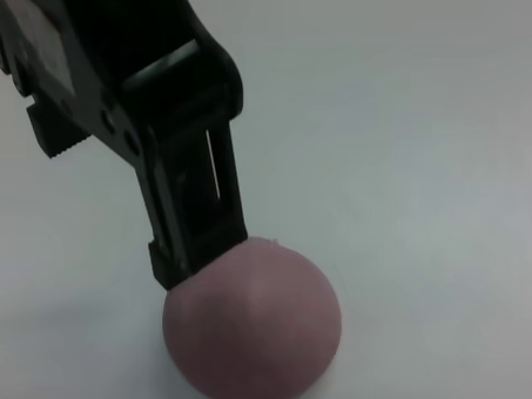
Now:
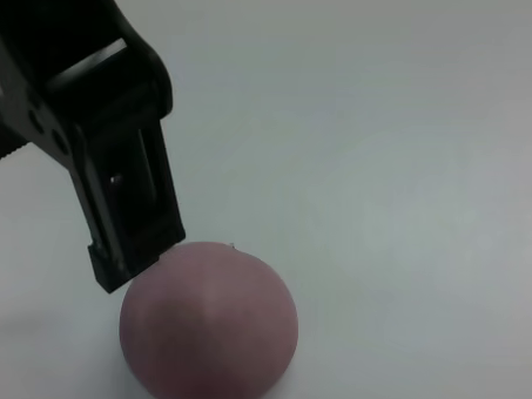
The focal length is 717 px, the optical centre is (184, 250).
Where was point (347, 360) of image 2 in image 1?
[389, 359]
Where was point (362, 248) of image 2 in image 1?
[408, 245]
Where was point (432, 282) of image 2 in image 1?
[480, 282]
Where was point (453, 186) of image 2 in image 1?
[504, 184]
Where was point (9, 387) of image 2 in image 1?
[52, 374]
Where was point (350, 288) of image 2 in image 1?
[395, 285]
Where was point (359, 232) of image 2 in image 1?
[406, 230]
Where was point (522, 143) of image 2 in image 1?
out of view
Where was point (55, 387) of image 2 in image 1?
[97, 375]
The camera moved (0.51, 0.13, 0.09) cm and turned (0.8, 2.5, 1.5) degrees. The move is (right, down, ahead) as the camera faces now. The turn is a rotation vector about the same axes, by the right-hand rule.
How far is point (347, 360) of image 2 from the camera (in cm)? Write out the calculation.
In image 1: (389, 359)
Lens distortion: small
Without the rotation = (389, 359) rotated by (-0.8, -2.5, -1.5) degrees = (359, 363)
Parallax in x = 359 − 347 = 12 px
Pixels from centre = 359 − 184 = 175 px
Depth = (focal length × move right − pixels from centre × move ahead) ÷ parallax = (717 × 0.51 − 175 × 0.09) ÷ 12 = (365.67 − 15.75) ÷ 12 = 349.92 ÷ 12 = 29.2 cm
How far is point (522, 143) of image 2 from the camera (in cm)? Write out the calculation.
In image 1: out of view, so can't triangulate
Depth by eye ≈ 30.7 cm
